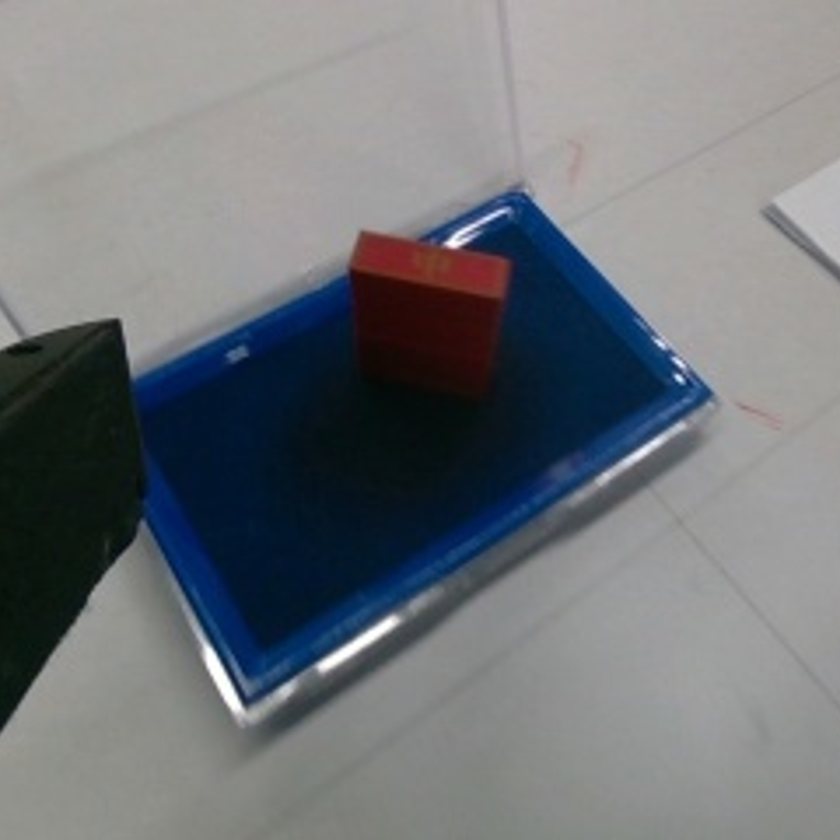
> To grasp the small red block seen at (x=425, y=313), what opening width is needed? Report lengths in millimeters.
33mm
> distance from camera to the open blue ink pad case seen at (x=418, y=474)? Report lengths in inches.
7.0in
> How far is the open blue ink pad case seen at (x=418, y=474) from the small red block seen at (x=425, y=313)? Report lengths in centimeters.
3.9cm
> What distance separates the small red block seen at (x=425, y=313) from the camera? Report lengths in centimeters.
16.2cm
